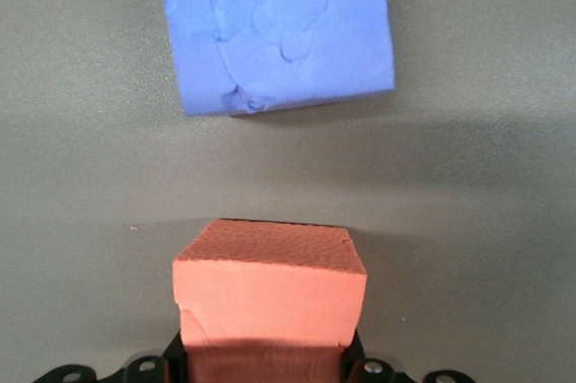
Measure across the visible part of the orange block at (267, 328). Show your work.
Actual size ≈ 5.6 cm
Endpoints: (181, 329), (355, 327)
Apparent size = √((355 - 181)² + (329 - 327)²) = 174 px
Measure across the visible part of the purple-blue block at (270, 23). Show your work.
Actual size ≈ 5.9 cm
Endpoints: (170, 34), (387, 12)
Apparent size = √((387 - 170)² + (34 - 12)²) = 218 px
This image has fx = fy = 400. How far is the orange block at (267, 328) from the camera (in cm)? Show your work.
Depth = focal length · actual size / apparent size = 400 · 5.6 / 174 = 12.9 cm
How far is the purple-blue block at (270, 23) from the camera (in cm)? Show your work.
Depth = focal length · actual size / apparent size = 400 · 5.9 / 218 = 10.8 cm
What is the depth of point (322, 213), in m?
0.179
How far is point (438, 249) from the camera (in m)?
0.180
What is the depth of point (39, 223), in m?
0.185
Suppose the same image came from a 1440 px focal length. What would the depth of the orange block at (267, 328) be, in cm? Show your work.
Depth = focal length · actual size / apparent size = 1440 · 5.6 / 174 = 46.3 cm
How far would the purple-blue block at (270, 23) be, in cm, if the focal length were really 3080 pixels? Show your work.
Depth = focal length · actual size / apparent size = 3080 · 5.9 / 218 = 83.4 cm
